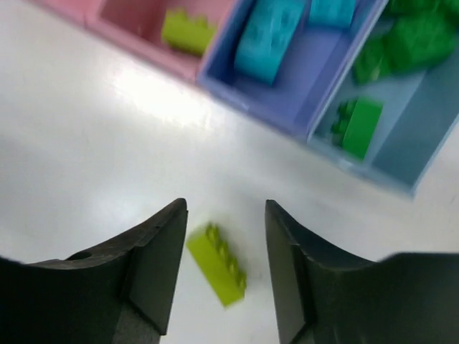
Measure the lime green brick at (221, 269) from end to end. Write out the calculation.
Physical span ~ 6.3 cm
Opposite edges: (199, 232), (239, 299)
Apparent span = sqrt((239 - 199)**2 + (299 - 232)**2) = 78 px
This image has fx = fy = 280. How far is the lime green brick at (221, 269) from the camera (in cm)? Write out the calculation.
Depth = focal length * physical span / apparent span = 280 * 6.3 / 78 = 22.6 cm
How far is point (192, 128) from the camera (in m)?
0.240
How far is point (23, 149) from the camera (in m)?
0.251
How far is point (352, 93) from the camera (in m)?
0.229
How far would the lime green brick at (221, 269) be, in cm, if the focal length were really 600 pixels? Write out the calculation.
Depth = focal length * physical span / apparent span = 600 * 6.3 / 78 = 48.5 cm
